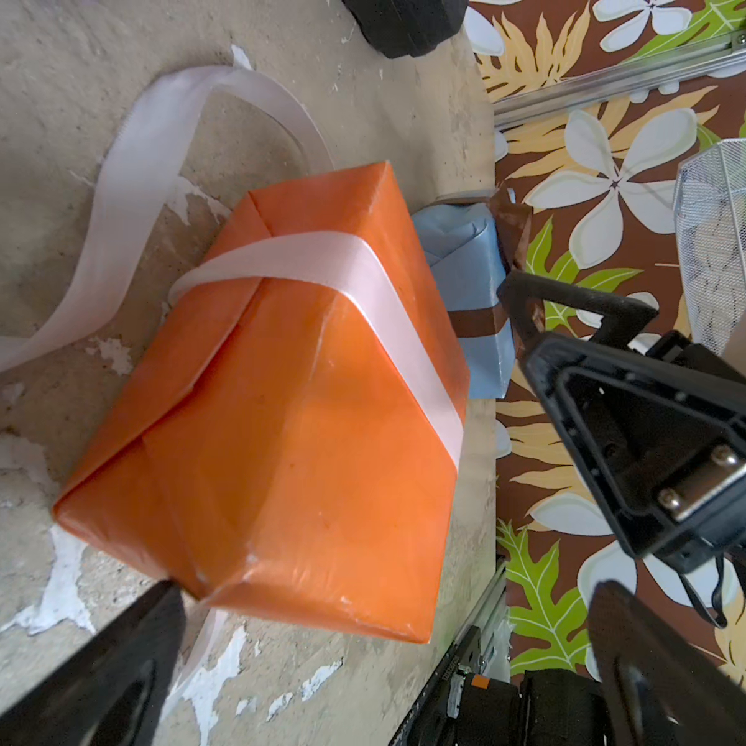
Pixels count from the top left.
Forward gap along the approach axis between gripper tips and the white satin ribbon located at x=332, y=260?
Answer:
6.3 cm
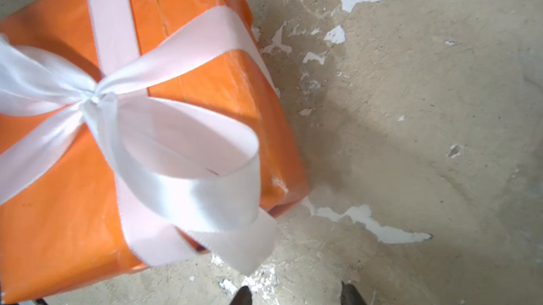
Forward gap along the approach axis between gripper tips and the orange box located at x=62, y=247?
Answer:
0.9 cm
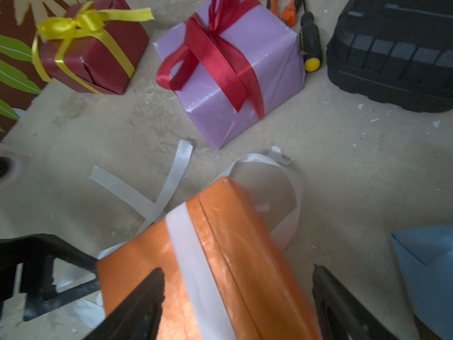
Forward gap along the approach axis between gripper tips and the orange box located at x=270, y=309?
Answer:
0.7 cm
